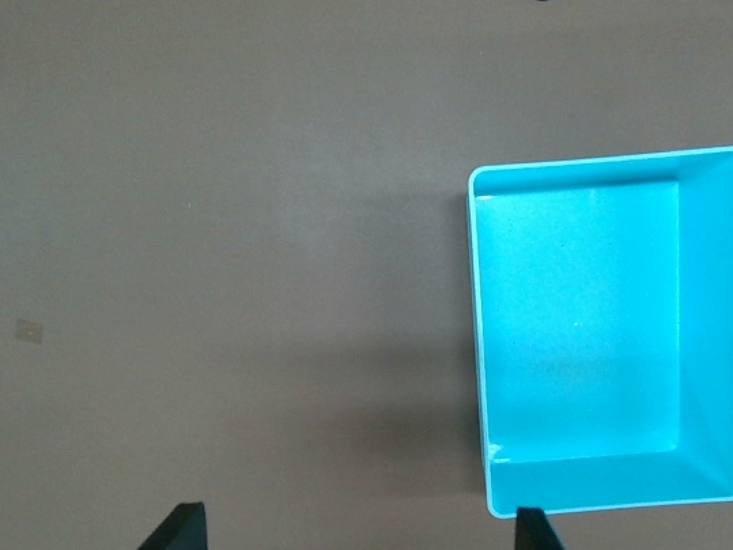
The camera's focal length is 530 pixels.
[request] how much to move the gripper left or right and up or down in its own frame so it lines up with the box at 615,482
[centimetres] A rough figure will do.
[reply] 23 to the right, 14 down
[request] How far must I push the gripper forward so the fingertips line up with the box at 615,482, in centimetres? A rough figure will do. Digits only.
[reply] 35
